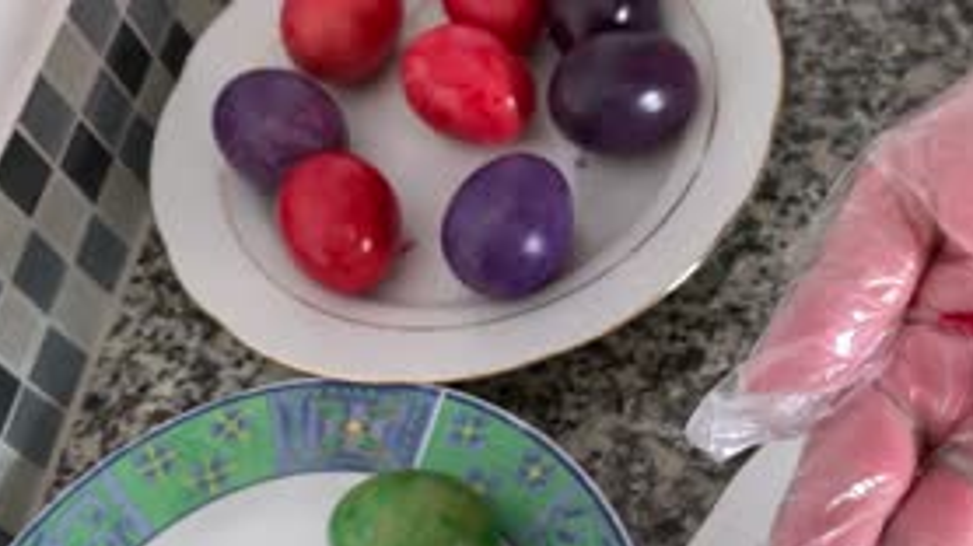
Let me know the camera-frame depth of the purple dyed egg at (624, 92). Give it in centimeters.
Maybe 80.3 cm.
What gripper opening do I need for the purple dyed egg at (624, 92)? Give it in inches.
My estimate is 1.6 in.
